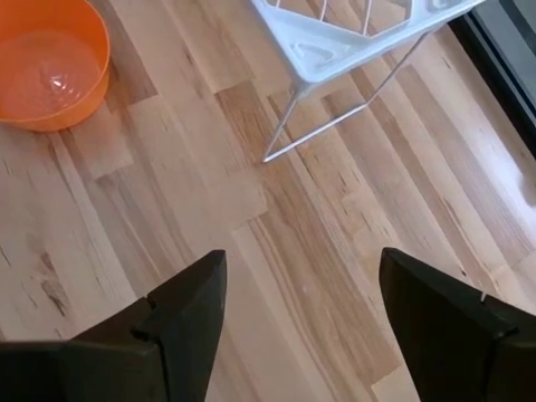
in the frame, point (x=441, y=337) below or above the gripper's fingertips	below
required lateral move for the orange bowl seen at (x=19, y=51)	left
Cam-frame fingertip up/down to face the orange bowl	up
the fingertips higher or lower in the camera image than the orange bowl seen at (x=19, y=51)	lower
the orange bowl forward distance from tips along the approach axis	231 mm
